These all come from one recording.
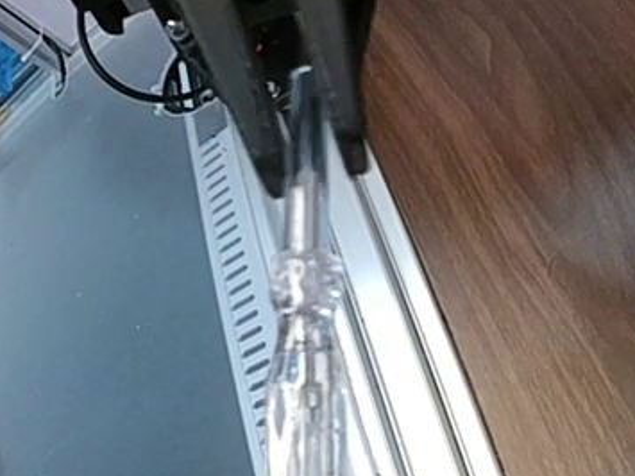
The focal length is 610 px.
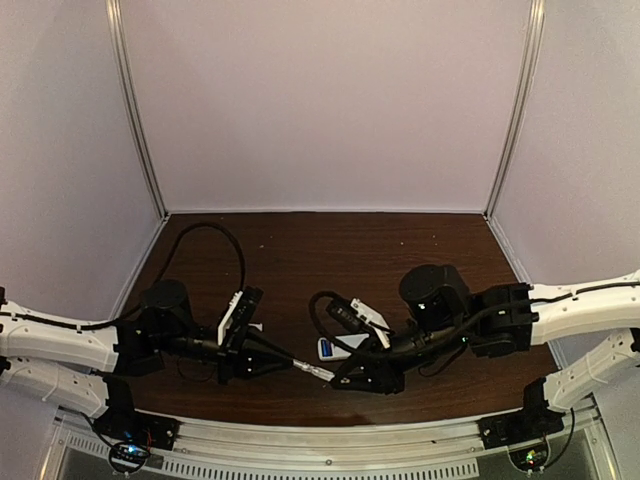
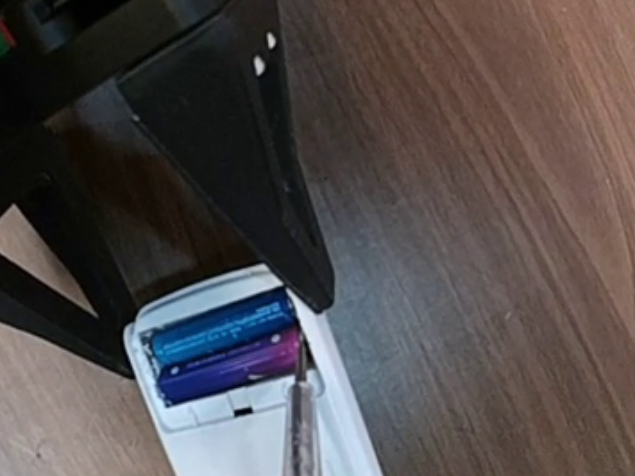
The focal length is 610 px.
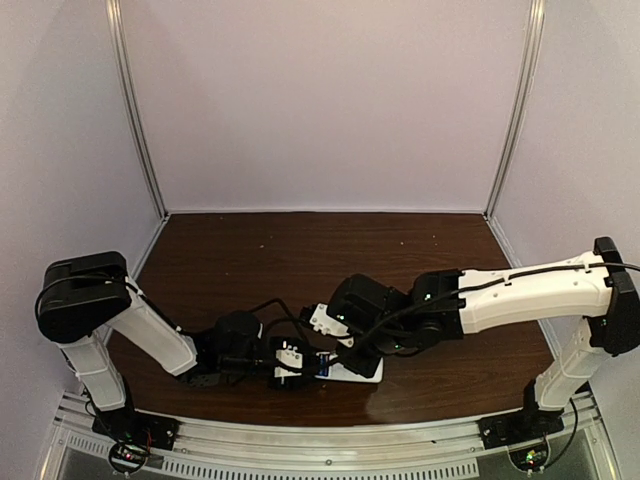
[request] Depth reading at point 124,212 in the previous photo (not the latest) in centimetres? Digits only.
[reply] 19.9
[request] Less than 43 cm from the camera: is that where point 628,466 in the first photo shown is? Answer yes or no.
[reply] yes
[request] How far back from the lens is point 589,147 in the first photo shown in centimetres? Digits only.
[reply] 29.1
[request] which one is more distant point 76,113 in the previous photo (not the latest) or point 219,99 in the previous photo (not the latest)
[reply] point 76,113 in the previous photo (not the latest)
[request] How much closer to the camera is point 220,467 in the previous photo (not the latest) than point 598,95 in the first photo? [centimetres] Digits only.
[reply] 14.6
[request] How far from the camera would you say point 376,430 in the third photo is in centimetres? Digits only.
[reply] 21.0
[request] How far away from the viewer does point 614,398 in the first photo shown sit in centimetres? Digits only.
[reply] 24.0
